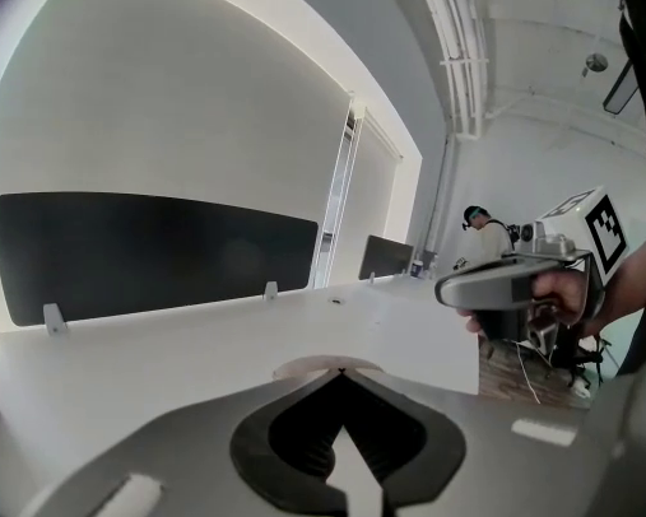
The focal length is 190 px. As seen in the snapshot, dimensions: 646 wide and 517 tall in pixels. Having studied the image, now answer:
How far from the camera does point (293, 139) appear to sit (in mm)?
735

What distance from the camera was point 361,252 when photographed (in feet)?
4.550

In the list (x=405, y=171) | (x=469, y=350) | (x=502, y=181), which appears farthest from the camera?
(x=502, y=181)

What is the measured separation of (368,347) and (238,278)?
36.8cm

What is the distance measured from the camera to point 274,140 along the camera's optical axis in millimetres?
674

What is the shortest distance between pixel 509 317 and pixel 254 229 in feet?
1.700

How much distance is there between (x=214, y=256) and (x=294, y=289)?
29.4 cm

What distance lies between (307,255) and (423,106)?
1.874 m

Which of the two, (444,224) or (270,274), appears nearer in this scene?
(270,274)

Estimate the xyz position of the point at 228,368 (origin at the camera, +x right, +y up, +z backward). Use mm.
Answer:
(-158, -175, -273)

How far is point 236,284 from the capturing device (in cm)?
48.5

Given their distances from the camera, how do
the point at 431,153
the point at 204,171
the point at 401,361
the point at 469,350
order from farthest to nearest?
the point at 431,153, the point at 204,171, the point at 469,350, the point at 401,361

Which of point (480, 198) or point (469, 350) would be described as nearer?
point (469, 350)

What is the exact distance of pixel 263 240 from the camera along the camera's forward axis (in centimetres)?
51.4

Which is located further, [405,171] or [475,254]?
[475,254]

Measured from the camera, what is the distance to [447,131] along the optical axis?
7.652 feet

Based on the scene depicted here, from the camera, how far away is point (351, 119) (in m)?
1.060

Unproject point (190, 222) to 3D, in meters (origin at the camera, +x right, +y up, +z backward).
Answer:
(-0.278, 0.080, -0.371)

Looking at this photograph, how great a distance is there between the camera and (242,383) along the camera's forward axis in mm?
250

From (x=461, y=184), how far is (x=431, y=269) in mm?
1985

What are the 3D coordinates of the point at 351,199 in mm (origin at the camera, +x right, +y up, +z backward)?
(167, 367, -1159)

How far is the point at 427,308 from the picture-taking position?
75.8 centimetres

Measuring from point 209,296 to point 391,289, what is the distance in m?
0.842
